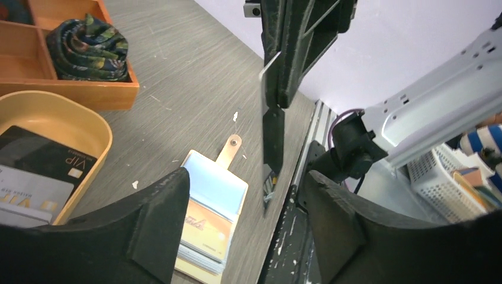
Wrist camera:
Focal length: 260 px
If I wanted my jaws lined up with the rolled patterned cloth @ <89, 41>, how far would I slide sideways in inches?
7.3 inches to the left

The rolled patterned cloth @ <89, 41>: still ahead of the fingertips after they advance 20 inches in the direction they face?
no

